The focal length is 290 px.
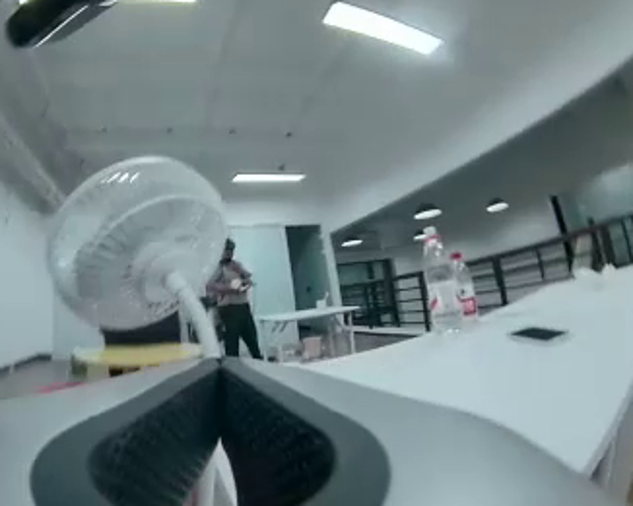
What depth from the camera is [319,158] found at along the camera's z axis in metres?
5.659

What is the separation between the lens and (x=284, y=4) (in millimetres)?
2261

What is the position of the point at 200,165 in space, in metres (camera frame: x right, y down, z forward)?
(-2.121, -1.640, 5.012)

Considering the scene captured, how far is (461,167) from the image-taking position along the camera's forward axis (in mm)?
3532

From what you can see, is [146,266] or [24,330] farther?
[24,330]

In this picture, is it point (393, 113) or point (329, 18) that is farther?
point (393, 113)

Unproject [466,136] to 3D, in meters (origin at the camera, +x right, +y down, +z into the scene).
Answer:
(1.857, -1.295, 3.357)

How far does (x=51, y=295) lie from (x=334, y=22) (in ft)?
17.660

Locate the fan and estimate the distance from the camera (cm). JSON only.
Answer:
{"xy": [136, 233], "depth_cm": 16.7}

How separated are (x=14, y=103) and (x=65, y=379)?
3.546m

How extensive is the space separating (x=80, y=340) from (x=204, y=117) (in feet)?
13.210

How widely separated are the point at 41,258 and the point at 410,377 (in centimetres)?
510.1

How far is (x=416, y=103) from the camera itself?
380.3 cm

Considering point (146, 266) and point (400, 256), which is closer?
point (146, 266)

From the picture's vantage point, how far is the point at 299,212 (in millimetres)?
5643

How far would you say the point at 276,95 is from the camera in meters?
3.665

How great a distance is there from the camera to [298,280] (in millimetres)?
5742

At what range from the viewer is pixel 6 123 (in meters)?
1.510
